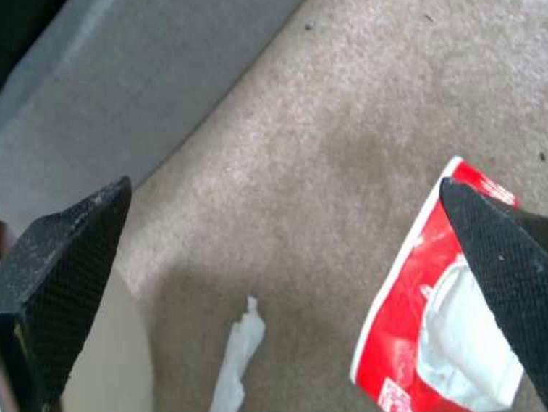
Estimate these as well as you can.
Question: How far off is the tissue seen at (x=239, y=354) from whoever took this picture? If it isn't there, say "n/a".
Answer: 0.368 m

